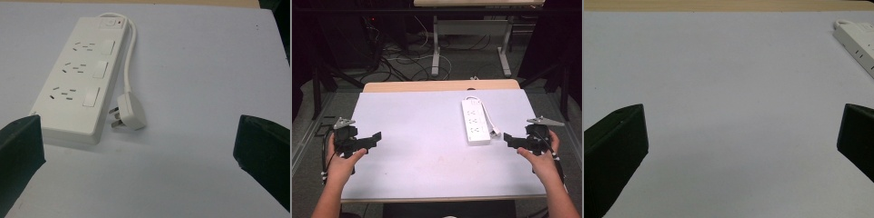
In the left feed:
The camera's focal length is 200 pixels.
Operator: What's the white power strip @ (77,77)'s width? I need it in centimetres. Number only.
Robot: 9.0
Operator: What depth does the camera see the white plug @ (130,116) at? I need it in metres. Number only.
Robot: 0.204
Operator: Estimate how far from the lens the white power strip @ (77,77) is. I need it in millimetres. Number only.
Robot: 255
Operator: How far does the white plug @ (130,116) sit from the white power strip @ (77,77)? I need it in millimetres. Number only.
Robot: 96
